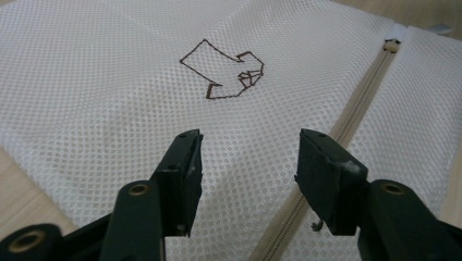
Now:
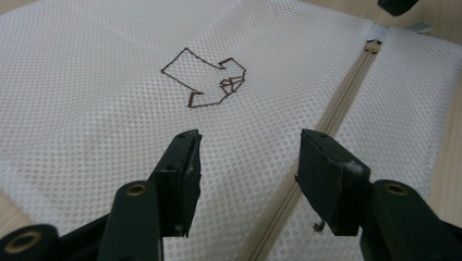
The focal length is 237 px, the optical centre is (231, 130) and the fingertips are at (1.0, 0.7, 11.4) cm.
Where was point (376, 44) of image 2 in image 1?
[395, 43]
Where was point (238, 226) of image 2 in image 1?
[252, 226]
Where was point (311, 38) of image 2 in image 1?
[329, 35]
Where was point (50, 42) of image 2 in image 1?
[68, 28]
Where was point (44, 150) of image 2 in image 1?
[64, 134]
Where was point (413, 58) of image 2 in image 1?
[432, 59]
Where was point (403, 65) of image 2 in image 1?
[423, 66]
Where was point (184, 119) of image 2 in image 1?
[203, 110]
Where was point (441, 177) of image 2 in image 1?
[457, 179]
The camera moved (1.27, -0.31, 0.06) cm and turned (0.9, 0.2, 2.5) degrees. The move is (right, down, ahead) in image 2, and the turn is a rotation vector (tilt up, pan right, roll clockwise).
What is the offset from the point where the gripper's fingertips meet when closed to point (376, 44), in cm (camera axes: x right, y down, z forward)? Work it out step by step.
In image 1: (395, 43)
Lens distortion: small
Without the rotation = (395, 43) rotated by (-0.9, -0.2, -2.5) degrees = (389, 40)
Parallax in x = 389 - 376 = 13 px
Pixels from centre = 389 - 231 = 158 px
Depth = (focal length * move right - pixels from centre * move ahead) / parallax = (237 * 1.27 - 158 * 0.06) / 13 = (300.99 - 9.48) / 13 = 291.51 / 13 = 22.4 cm
Right of the camera: about 13.9 cm
Down from the camera: about -8.3 cm
From the fingertips = (right, down, depth) - fingertips = (13.9, -8.3, 22.4) - (1.0, 0.7, 11.4) = (12.9, -9.0, 11.0) cm
Between the fingers? no
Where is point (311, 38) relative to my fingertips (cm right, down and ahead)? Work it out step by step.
In image 1: (329, 35)
Lens distortion: small, but the shift is too small to rely on once the turn is undone
Depth: about 22.6 cm
Right of the camera = (x - centre x) * depth / focal length = (311 - 231) * 22.6 / 237 = 7.6 cm
Down from the camera = (y - centre y) * depth / focal length = (38 - 130) * 22.6 / 237 = -8.8 cm
From the fingertips = (right, down, depth) - fingertips = (7.6, -8.8, 22.6) - (1.0, 0.7, 11.4) = (6.6, -9.5, 11.2) cm
Between the fingers? no
